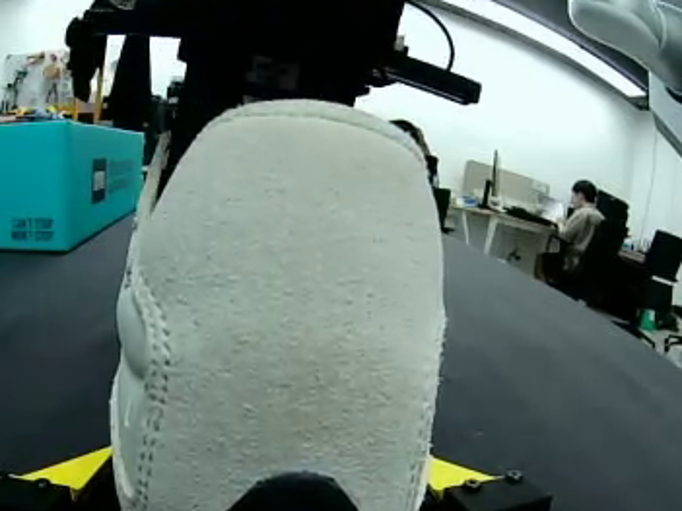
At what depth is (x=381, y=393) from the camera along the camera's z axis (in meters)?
0.06

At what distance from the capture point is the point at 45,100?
2.53 metres

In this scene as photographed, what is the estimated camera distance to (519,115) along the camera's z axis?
3.51 metres

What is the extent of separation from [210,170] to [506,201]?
373.6cm

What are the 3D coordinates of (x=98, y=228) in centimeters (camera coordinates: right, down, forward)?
(-30.4, -4.1, 45.5)

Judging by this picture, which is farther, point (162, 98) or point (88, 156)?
point (162, 98)

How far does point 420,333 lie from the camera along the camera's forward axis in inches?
2.59

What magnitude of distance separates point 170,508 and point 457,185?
3.66 metres

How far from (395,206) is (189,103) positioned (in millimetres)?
94

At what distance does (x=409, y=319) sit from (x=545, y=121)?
429.7cm

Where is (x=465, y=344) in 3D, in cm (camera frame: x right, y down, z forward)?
(9.8, 6.6, 30.4)

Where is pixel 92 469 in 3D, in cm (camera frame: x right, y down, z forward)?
(-5.5, 4.8, 7.1)

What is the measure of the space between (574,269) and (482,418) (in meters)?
3.23

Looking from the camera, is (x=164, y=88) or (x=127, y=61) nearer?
(x=127, y=61)

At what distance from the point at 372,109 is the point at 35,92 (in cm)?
276.8

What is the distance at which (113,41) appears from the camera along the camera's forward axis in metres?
2.33

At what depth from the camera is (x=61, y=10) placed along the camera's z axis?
2390 mm

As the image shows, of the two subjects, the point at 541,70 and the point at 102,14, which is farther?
the point at 541,70

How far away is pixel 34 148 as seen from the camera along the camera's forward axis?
0.32 m

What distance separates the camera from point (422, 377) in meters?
0.07

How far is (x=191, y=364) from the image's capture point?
0.06m

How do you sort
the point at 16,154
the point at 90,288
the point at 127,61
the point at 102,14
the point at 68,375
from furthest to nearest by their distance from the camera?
1. the point at 127,61
2. the point at 16,154
3. the point at 90,288
4. the point at 68,375
5. the point at 102,14

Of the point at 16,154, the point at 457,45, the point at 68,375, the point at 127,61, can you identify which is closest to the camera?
the point at 68,375
